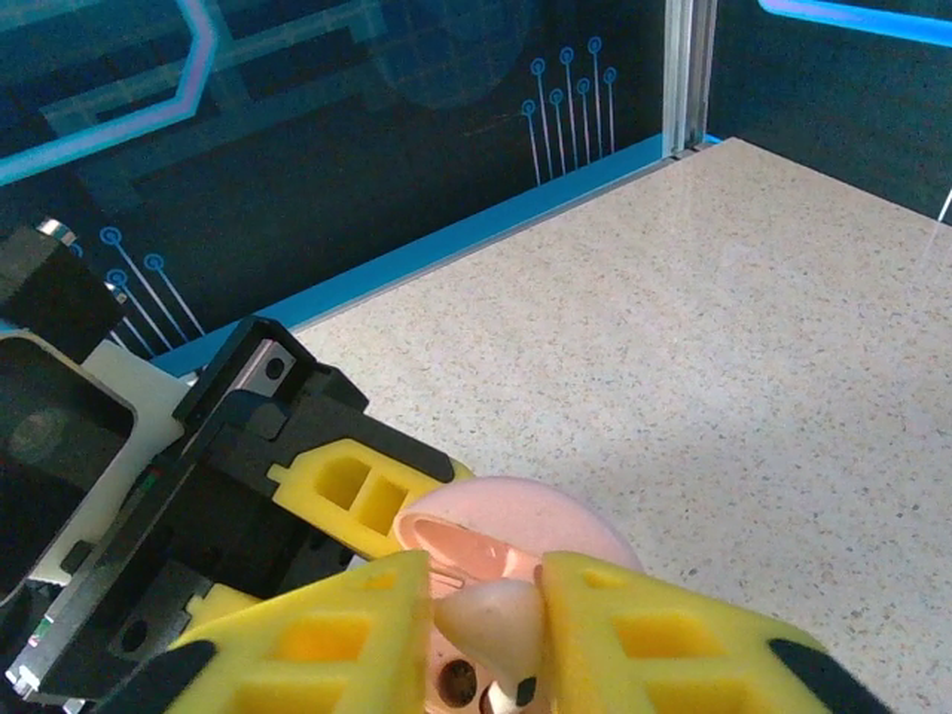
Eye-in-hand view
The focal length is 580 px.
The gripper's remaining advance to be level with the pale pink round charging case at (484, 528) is 0.007 m.
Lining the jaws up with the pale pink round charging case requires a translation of 0.000 m to the left and 0.005 m up.
